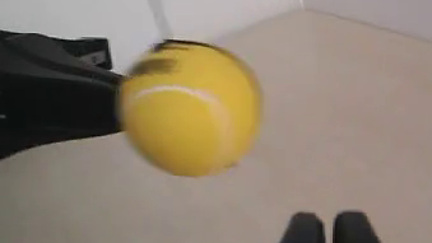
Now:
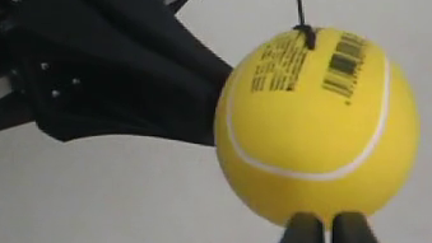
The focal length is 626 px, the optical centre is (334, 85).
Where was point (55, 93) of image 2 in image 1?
moved
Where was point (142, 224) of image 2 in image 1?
out of view
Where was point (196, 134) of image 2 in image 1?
moved
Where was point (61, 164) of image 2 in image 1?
out of view
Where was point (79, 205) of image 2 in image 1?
out of view
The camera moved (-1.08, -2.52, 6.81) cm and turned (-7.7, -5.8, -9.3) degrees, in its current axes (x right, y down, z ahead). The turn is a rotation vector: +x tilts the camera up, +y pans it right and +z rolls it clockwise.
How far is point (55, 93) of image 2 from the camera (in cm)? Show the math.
Match in image 1: it moved, so can't triangulate
Depth by eye ≈ 21.2 cm
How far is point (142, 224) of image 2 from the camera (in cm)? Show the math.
Match in image 1: out of view, so can't triangulate
Depth by eye ≈ 43.7 cm
